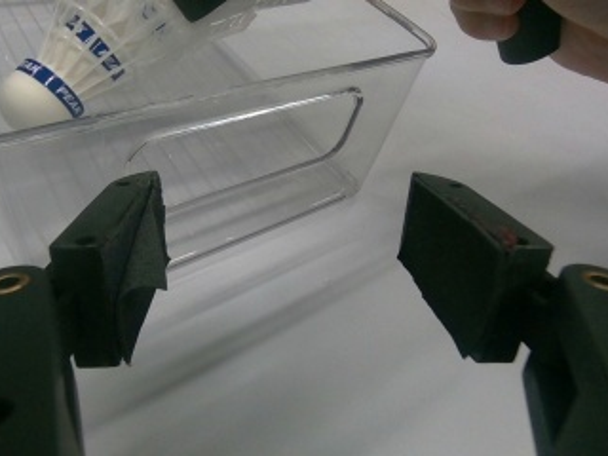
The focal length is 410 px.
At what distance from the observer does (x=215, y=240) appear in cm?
17.3

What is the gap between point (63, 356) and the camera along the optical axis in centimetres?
5.7

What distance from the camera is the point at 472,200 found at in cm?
9.8

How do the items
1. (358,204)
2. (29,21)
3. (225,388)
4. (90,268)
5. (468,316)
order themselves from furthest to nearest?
(29,21)
(358,204)
(225,388)
(468,316)
(90,268)

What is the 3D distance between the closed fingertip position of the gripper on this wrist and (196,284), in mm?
69

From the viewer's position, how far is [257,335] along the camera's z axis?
0.505 ft

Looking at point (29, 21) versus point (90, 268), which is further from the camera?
point (29, 21)

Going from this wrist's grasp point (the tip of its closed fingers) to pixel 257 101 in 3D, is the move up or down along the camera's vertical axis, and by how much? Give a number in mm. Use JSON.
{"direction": "up", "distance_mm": 33}

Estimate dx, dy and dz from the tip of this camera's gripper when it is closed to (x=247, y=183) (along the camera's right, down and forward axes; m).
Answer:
(-0.022, -0.017, 0.091)

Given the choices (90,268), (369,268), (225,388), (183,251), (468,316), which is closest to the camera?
(90,268)

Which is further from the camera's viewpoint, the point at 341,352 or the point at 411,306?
the point at 411,306

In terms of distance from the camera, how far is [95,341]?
2.87 inches

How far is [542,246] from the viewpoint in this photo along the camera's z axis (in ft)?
0.266

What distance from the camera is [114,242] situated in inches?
2.83

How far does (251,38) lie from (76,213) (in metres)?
0.221

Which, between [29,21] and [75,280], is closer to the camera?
[75,280]

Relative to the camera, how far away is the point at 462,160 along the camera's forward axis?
257 mm

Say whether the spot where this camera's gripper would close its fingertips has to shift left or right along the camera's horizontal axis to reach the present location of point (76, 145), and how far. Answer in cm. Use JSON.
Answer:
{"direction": "left", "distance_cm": 4.8}

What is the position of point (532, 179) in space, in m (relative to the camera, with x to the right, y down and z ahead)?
(0.137, -0.029, 0.262)

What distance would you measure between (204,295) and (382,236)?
90 millimetres

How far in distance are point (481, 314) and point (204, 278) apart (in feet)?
0.352

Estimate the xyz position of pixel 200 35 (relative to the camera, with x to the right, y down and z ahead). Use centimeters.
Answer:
(-4.3, -8.0, 16.7)

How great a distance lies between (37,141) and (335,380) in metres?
0.121

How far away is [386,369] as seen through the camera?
0.523 feet

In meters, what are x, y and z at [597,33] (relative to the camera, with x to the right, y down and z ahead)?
(0.105, -0.070, 0.159)

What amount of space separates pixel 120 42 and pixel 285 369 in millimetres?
137

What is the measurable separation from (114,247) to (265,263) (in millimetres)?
105
